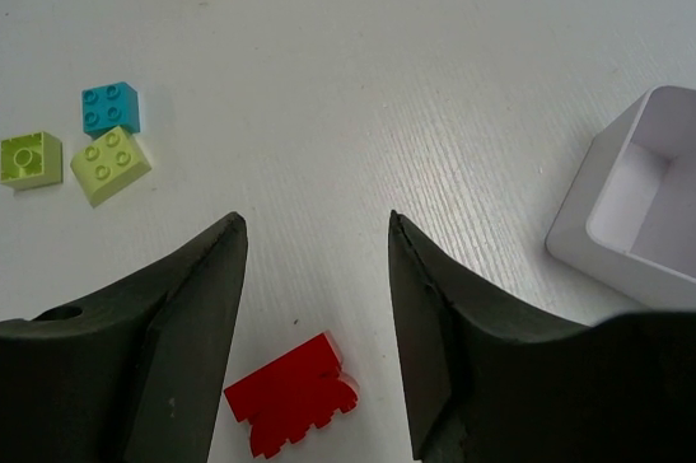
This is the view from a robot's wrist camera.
The white tray at (649, 220) to the left of the fingertips?
No
Judging by the camera view, is the green brick at (29, 157) farther away than 70 cm from the gripper's fingertips, straight-line?
No
